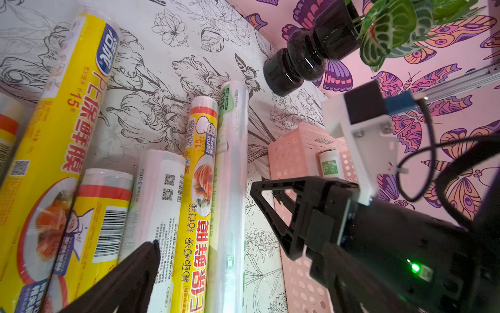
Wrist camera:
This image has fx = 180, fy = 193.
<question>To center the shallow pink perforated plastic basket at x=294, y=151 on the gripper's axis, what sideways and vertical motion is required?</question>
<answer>It's 8.9 centimetres right and 4.2 centimetres down in the gripper's frame.</answer>
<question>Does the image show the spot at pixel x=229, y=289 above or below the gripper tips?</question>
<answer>In the image, the spot at pixel x=229, y=289 is below the gripper tips.</answer>
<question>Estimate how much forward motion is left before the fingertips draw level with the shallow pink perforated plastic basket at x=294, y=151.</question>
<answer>Looks like 20.2 centimetres.</answer>
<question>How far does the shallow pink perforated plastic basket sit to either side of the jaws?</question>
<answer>Should be 8.9 centimetres right.</answer>
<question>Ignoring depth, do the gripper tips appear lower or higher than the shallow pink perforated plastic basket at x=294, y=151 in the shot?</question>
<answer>In the shot, the gripper tips appear lower than the shallow pink perforated plastic basket at x=294, y=151.</answer>
